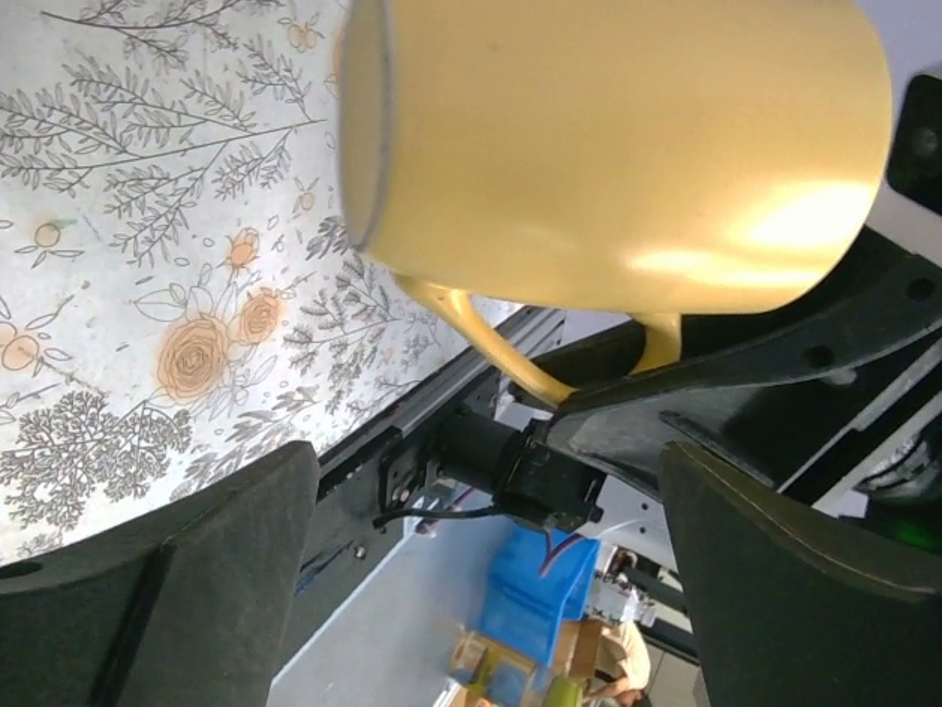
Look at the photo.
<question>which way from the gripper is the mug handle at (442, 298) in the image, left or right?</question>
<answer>Left</answer>
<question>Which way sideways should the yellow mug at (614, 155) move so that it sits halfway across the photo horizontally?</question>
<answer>Left</answer>
